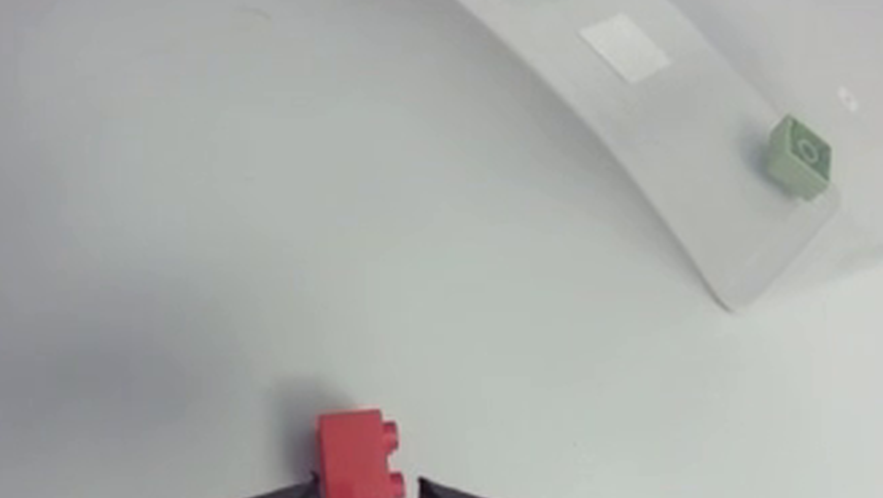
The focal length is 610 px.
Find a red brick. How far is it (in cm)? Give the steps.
Pixel: (362, 458)
Endpoints: (315, 470), (392, 458)
Apparent size = √((392 − 315)² + (470 − 458)²) = 78 px
Physical size ≈ 2.3 cm
Distance = focal length × physical size / apparent size = 610 × 2.3 / 78 = 18.0 cm
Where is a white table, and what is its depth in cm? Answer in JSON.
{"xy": [82, 235], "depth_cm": 22.4}
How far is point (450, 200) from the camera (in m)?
0.241
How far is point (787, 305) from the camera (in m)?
0.244
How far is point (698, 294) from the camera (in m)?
0.240
